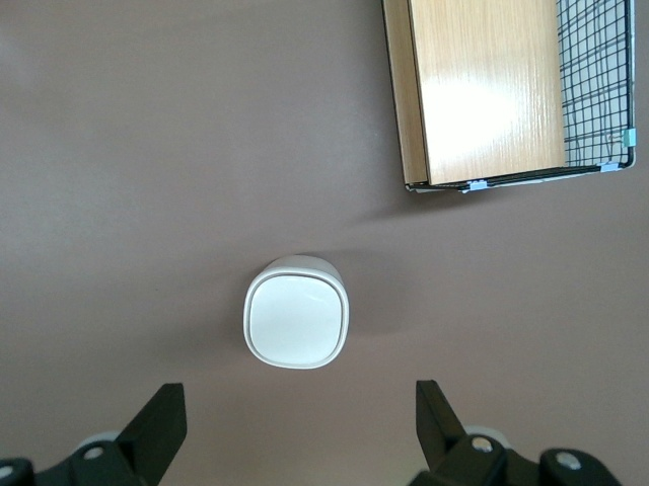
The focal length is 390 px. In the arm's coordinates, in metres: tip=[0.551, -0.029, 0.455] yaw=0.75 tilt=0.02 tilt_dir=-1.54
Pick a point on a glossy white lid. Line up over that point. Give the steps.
Glossy white lid: pixel (296, 313)
Going straight down, the gripper lands at: (328, 236)
Gap right in the image ≈ -0.039 m
Gap up in the image ≈ -0.083 m
Image right, in the arm's axes = (cos(yaw), sin(yaw)) = (cos(0.75), sin(0.75)) = (0.732, 0.682)
Image up, in the arm's axes = (-sin(yaw), cos(yaw)) = (-0.682, 0.732)
Move = gap right · image right + gap up · image up = -0.039 · (0.732, 0.682) + (-0.083) · (-0.682, 0.732) = (0.028, -0.087) m
Goal = tip + move = (0.551, -0.029) + (0.028, -0.087) = (0.579, -0.116) m
Length of the move = √(0.028² + (-0.087)²) = 0.091 m
Lined up to begin with (within 0.02 m)? 0.091 ≥ 0.02, so no
